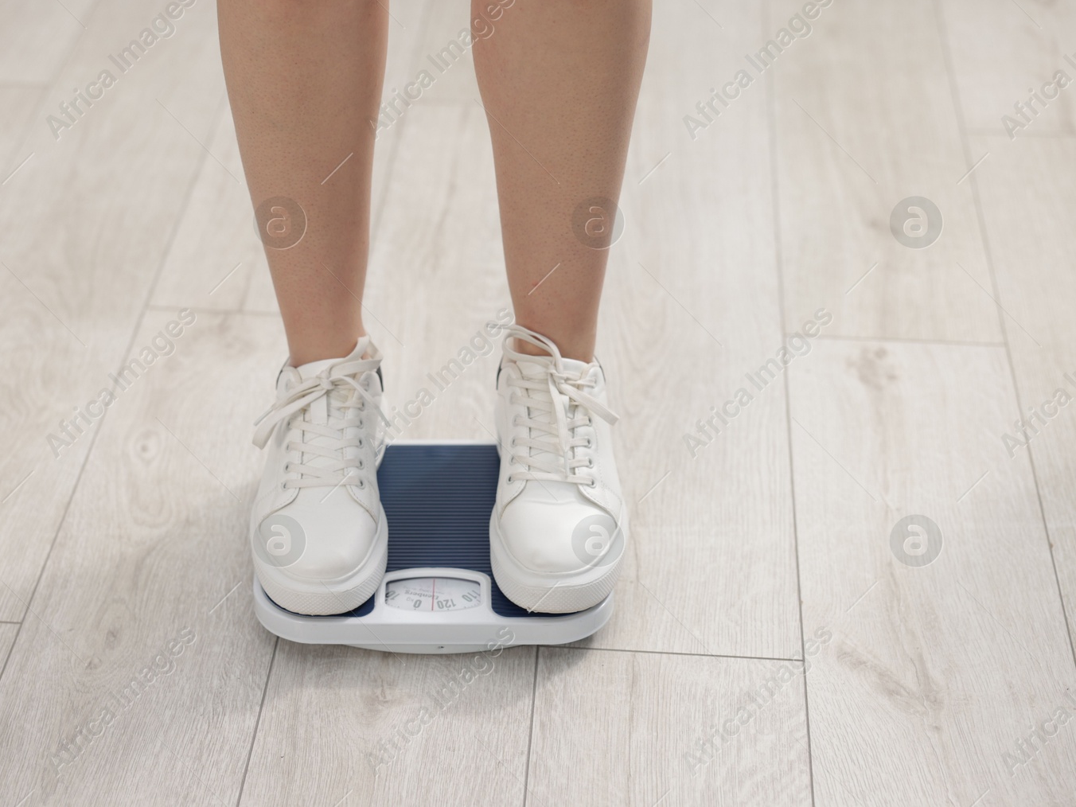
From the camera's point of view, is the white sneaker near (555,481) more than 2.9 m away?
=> No.
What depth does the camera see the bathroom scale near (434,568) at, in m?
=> Approximately 1.192 m.
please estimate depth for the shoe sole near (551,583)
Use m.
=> Approximately 1.138 m.
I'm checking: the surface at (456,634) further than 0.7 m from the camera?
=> Yes.
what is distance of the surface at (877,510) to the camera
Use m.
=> Approximately 1.268 m.
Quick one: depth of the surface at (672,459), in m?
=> Approximately 1.318 m.
